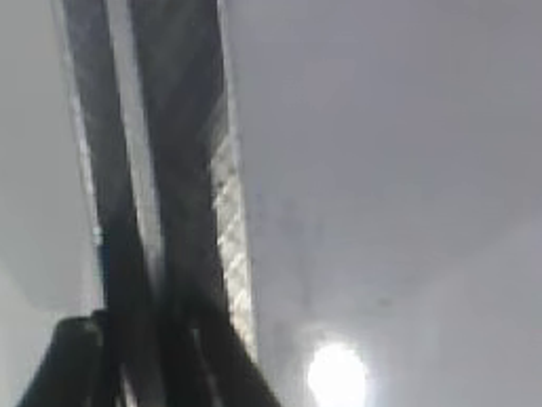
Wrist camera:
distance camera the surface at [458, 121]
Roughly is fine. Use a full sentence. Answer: Measured from the camera, the surface at [458, 121] is 0.15 m away.
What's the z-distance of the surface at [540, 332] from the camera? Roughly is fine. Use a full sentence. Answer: Judging by eye, the surface at [540, 332] is 0.17 m from the camera.
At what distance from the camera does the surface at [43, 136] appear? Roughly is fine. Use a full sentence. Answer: The surface at [43, 136] lies at roughly 0.14 m from the camera.
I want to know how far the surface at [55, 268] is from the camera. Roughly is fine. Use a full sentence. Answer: The surface at [55, 268] has a depth from the camera of 0.15 m.
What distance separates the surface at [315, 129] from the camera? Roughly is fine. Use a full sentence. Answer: The range from the camera to the surface at [315, 129] is 0.15 m.
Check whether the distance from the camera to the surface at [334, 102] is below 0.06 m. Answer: No.
